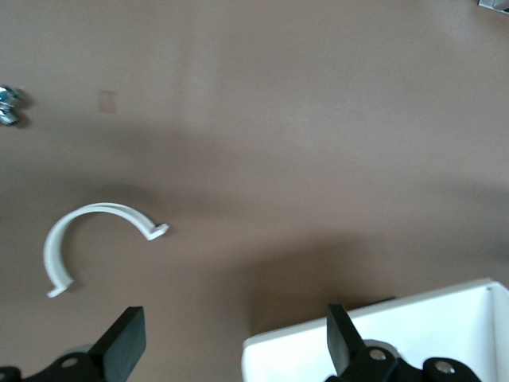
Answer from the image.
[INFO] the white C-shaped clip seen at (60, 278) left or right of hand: left
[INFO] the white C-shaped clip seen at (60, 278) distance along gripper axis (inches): 11
